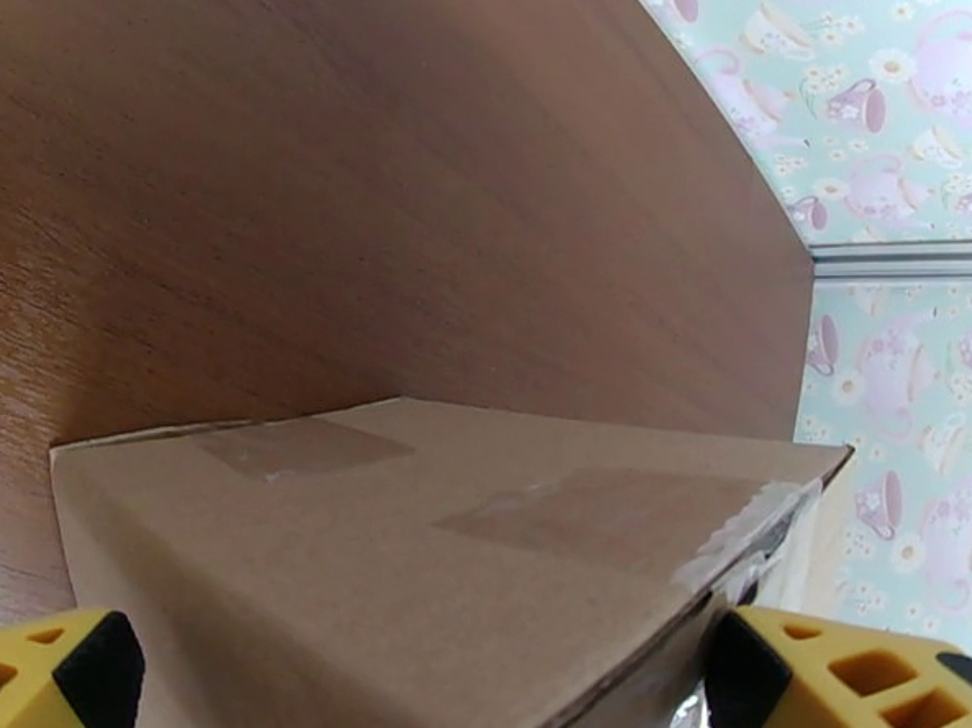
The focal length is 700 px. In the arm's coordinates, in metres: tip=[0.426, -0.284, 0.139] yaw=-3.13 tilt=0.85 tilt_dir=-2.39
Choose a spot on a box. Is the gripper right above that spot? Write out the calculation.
Box: at (400, 591)
Spot straight below the gripper: (443, 646)
Error right in the picture: about -0.008 m
Error up in the picture: about 0.011 m
Picture right, in the arm's axes = (cos(yaw), sin(yaw)) = (cos(-3.13), sin(-3.13)) = (-1.000, -0.012)
Picture up, in the arm's axes = (-sin(yaw), cos(yaw)) = (0.012, -1.000)
Move = error right * picture right + error up * picture up = -0.008 * (-1.000, -0.012) + 0.011 * (0.012, -1.000) = (0.008, -0.011) m
Goal = tip + move = (0.426, -0.284) + (0.008, -0.011) = (0.434, -0.295) m
Length of the move = sqrt(0.008^2 + (-0.011)^2) = 0.014 m
Lined up (within 0.02 m)? 0.014 < 0.02, so yes
